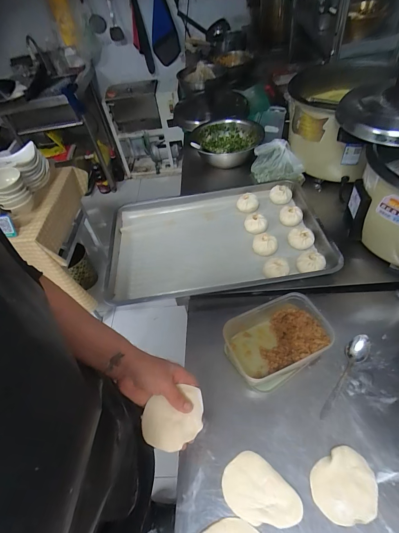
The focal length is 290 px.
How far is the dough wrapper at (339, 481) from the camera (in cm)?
46.3
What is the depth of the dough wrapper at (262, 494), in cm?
47.1
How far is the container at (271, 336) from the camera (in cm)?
60.6
